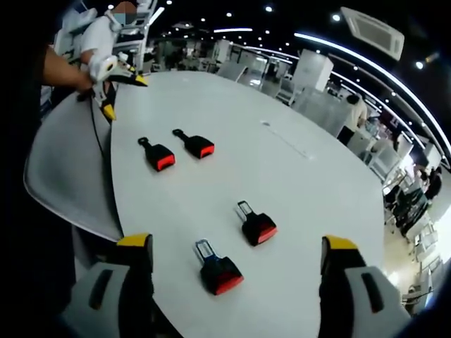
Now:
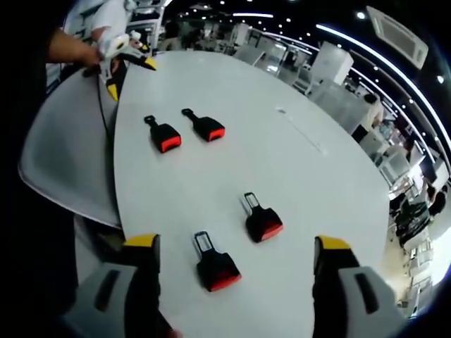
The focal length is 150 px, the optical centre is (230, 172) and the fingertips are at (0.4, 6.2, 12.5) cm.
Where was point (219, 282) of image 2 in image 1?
[223, 285]
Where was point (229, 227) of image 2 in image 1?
[226, 234]
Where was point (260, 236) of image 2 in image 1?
[256, 239]
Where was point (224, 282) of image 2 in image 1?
[228, 284]
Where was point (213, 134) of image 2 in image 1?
[203, 151]
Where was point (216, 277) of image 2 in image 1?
[220, 280]
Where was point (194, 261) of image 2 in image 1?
[197, 267]
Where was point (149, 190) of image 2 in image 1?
[148, 205]
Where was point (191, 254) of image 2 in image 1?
[193, 261]
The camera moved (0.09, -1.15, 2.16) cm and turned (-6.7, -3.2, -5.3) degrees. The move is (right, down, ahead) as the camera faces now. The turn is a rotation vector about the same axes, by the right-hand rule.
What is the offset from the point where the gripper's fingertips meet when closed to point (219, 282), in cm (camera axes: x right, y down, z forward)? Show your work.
Same point in image 1: (223, 285)
Lens distortion: noticeable, but triangulation still works here
With the camera's turn undone = (223, 285) rotated by (6.7, 3.2, 5.3) degrees = (223, 259)
Parallax in y = 259 - 282 = -23 px
Pixels from centre = 259 - 172 = 87 px
Depth = (focal length · move down - pixels from centre · move ahead) / parallax = (150 · (-1.15) - 87 · 2.16) / (-23) = (-172.5 - 187.92) / (-23) = -360.42 / (-23) = 15.7 cm
Right of the camera ≈ -1.4 cm
Down from the camera ≈ 14.4 cm
From the fingertips = (right, down, depth) - fingertips = (-1.4, 14.4, 15.7) - (0.4, 6.2, 12.5) = (-1.8, 8.2, 3.2) cm
Would closing now pinch that exact spot? no
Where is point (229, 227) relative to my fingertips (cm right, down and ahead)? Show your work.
Same point in image 1: (226, 234)
Lens distortion: too large to triangulate
Depth by eye ≈ 22.4 cm
Right of the camera ≈ -0.2 cm
Down from the camera ≈ 8.7 cm
From the fingertips = (right, down, depth) - fingertips = (-0.2, 8.7, 22.4) - (0.4, 6.2, 12.5) = (-0.6, 2.5, 9.9) cm
Would closing now pinch that exact spot? no
